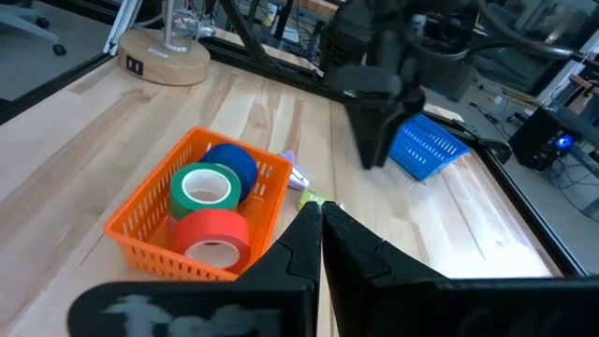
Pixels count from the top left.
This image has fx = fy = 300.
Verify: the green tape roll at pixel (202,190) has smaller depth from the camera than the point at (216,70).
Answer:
yes
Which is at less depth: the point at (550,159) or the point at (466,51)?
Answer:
The point at (466,51) is nearer the lens.
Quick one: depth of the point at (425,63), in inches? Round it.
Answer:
It's roughly 12in from the lens.
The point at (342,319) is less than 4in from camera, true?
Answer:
yes
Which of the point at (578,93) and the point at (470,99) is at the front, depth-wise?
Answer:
That's the point at (578,93).
